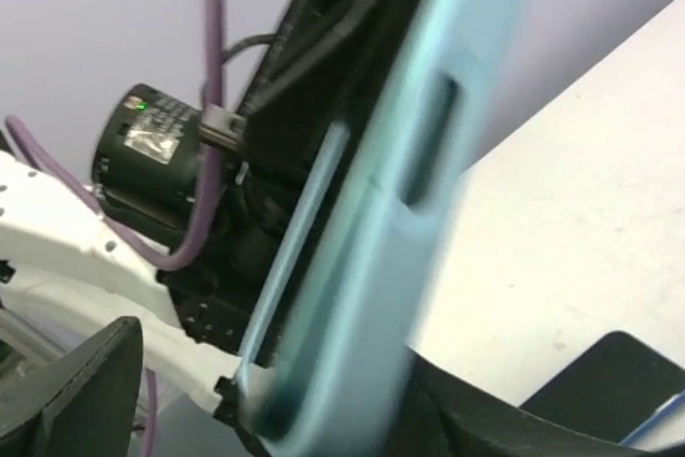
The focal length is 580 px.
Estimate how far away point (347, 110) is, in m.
0.145
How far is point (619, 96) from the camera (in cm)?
59.4
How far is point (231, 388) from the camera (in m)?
0.433
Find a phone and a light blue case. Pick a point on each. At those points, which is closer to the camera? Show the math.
Phone: at (621, 388), depth ≈ 38.6 cm
Light blue case: at (340, 365), depth ≈ 8.6 cm
Comparison: 8.6 < 38.6
Closer to the camera: light blue case
